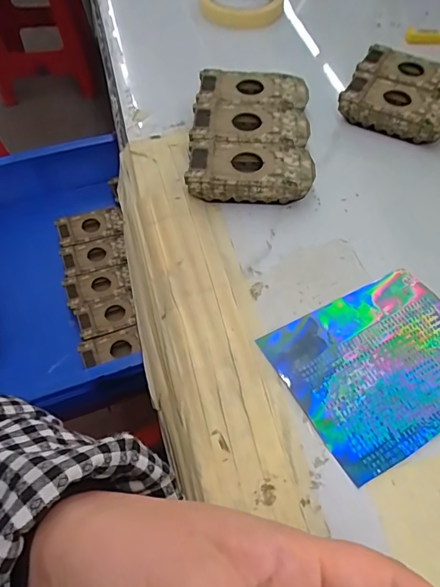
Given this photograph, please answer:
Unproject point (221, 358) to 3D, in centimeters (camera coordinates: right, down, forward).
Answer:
(0.1, 4.0, 27.5)

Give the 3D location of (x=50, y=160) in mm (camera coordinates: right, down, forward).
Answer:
(-238, -186, 649)

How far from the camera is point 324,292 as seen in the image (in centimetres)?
31.3

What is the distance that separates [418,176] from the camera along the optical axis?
37.8cm

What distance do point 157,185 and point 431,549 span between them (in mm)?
306

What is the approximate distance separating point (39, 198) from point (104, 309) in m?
0.225

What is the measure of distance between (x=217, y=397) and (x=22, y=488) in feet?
0.440

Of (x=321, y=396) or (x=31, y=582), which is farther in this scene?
(x=321, y=396)

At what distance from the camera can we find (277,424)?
0.845ft

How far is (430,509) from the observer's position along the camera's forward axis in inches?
9.05

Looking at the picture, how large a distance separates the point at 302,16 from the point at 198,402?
609 mm

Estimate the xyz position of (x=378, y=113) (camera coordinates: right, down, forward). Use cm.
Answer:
(13.7, -15.6, 39.5)

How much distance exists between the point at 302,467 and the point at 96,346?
1.147ft

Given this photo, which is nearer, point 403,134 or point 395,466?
point 395,466

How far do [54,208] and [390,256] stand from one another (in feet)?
1.699

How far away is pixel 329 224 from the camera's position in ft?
1.150

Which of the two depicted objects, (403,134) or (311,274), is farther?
(403,134)

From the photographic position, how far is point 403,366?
10.97 inches

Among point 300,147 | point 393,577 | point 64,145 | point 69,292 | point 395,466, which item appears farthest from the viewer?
point 64,145

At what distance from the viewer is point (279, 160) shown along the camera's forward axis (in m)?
0.355

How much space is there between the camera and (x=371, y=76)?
16.29 inches

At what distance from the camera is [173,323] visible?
29.3 cm

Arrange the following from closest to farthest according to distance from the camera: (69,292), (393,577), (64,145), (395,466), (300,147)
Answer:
(393,577) → (395,466) → (300,147) → (69,292) → (64,145)
